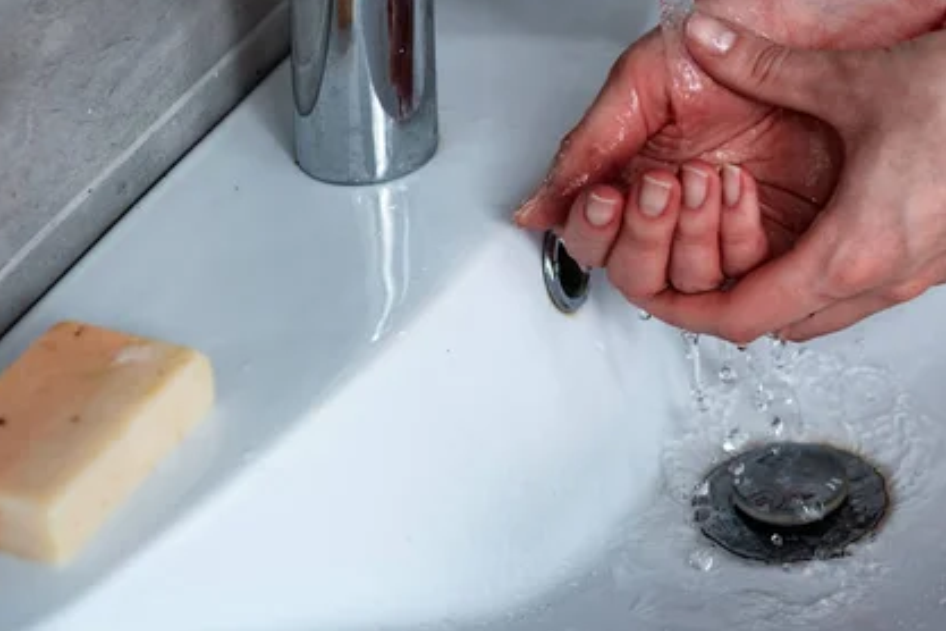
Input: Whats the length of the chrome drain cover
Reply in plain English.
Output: Lengthwise, the chrome drain cover comes in at around 6.4 cm.
